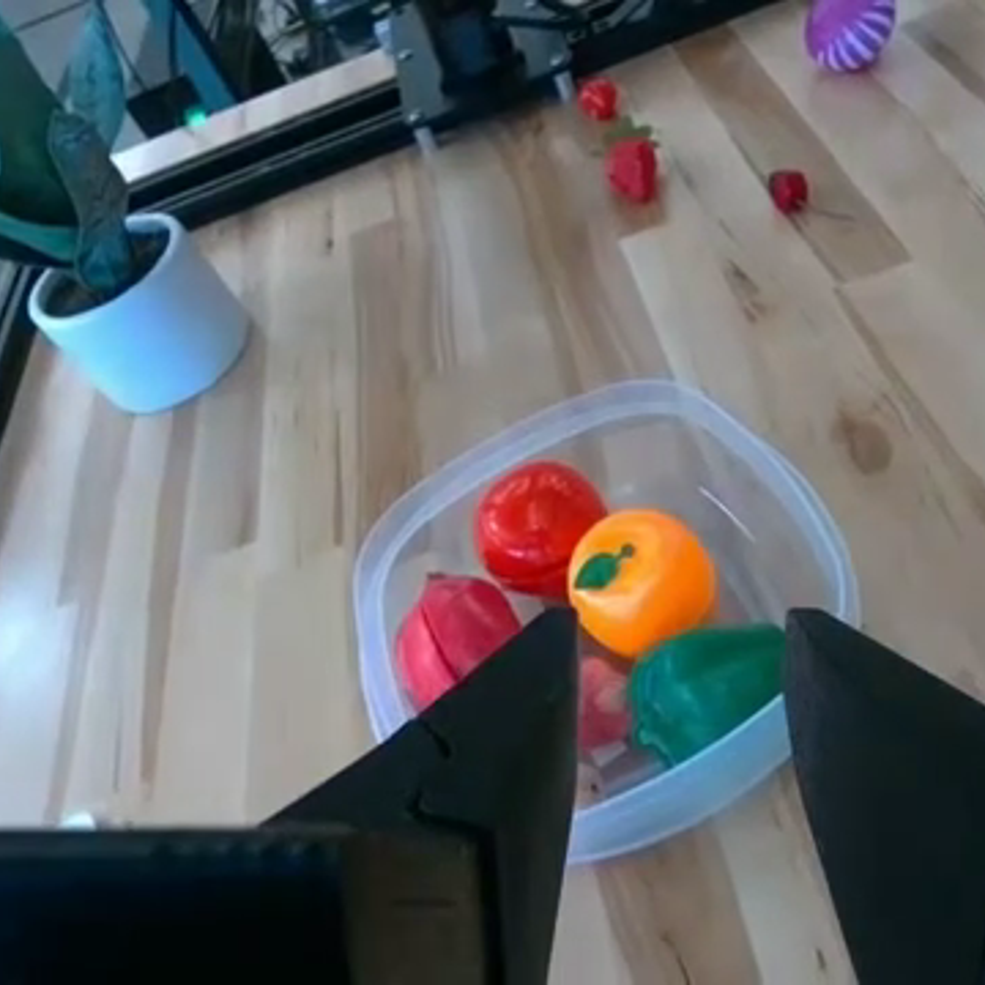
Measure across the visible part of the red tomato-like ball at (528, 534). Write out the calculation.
Physical size ~ 5.2 cm
Edges: (503, 587), (563, 464)
Apparent size = sqrt((563 - 503)**2 + (587 - 464)**2) = 137 px
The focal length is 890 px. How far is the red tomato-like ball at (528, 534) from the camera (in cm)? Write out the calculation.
Depth = focal length * physical size / apparent size = 890 * 5.2 / 137 = 33.8 cm
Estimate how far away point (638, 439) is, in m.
0.411
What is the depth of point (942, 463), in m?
0.360
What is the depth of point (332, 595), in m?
0.404
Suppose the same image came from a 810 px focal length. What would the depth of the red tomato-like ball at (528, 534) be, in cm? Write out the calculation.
Depth = focal length * physical size / apparent size = 810 * 5.2 / 137 = 30.7 cm
